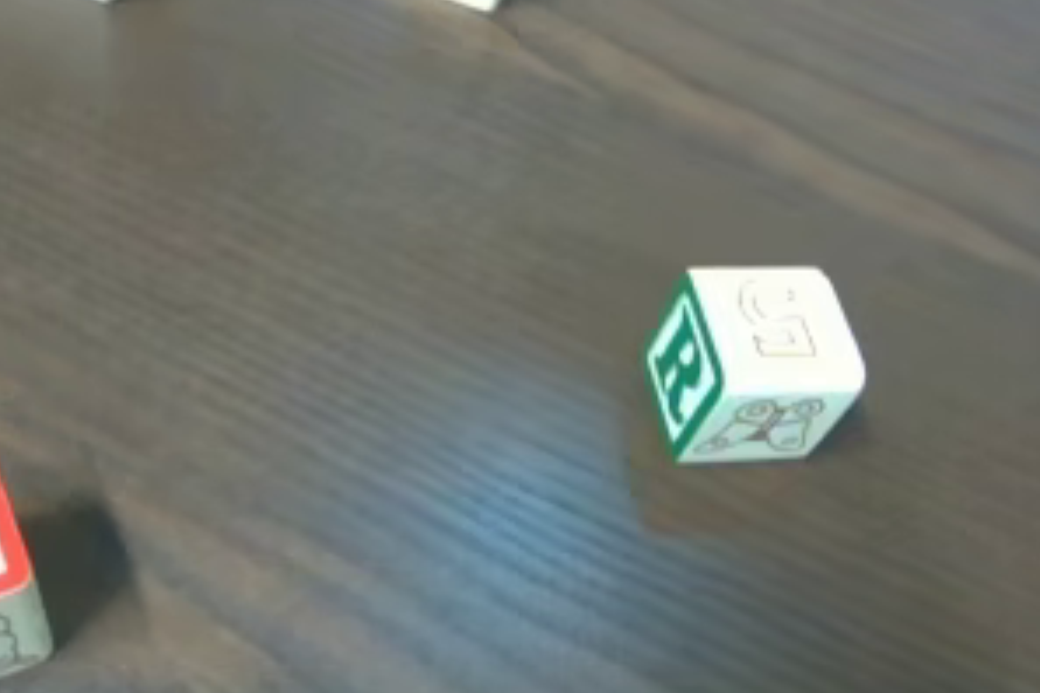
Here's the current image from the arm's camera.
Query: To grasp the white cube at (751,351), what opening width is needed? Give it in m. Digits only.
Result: 0.042
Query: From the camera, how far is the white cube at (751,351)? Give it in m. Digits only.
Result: 0.219
